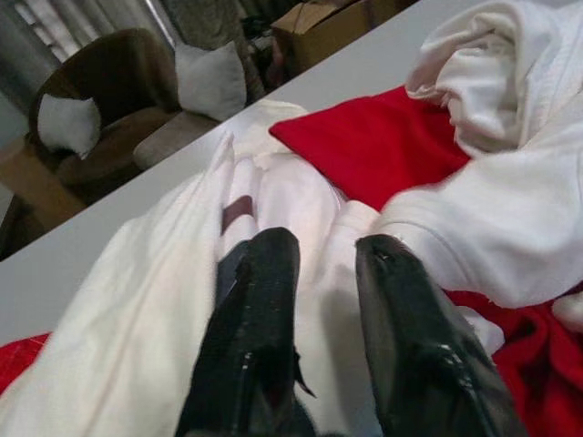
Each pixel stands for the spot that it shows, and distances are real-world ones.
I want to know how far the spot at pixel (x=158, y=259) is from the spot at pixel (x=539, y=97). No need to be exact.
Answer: I get 0.20 metres.
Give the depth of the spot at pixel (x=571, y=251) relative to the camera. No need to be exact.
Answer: 0.11 metres.
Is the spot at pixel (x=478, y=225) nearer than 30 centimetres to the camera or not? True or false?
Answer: true
